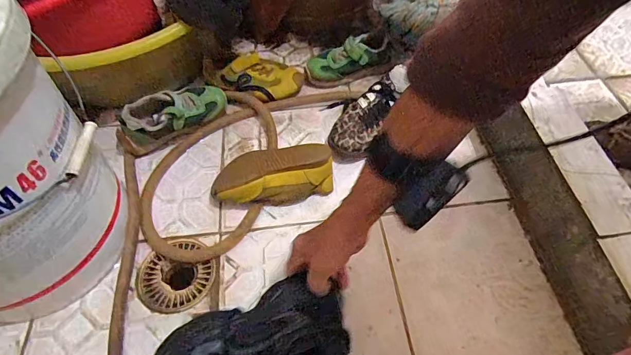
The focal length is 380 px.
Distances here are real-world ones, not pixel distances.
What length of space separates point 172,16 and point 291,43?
27.6cm

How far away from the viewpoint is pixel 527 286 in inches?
21.14

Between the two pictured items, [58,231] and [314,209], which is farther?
[314,209]

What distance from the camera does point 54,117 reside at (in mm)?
417

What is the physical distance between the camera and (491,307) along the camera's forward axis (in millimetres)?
522

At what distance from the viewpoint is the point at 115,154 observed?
68.0cm

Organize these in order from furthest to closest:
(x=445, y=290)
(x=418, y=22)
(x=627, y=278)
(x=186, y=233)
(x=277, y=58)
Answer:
(x=277, y=58) → (x=418, y=22) → (x=186, y=233) → (x=445, y=290) → (x=627, y=278)

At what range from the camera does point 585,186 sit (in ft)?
1.611

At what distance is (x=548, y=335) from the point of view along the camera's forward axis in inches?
19.68

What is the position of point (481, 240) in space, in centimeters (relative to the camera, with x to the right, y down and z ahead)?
(24.7, 9.4, 57.3)

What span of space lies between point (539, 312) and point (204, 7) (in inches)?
28.95

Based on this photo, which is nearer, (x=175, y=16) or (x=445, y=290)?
(x=445, y=290)

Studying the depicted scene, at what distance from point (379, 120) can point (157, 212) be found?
1.294ft

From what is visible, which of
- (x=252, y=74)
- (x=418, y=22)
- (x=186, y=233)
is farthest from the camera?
(x=252, y=74)

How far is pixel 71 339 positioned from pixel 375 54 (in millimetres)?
679

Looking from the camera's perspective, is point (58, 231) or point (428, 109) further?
point (58, 231)

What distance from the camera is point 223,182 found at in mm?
606

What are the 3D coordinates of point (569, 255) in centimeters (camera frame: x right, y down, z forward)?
(32.9, 10.2, 49.7)

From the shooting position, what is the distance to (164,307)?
1.755 ft

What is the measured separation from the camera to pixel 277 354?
16.26 inches

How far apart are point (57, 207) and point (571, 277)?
63.3 centimetres

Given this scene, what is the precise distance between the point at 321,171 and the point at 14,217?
0.384 meters

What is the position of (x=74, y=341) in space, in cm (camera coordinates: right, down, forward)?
(-31.4, 21.4, 50.2)
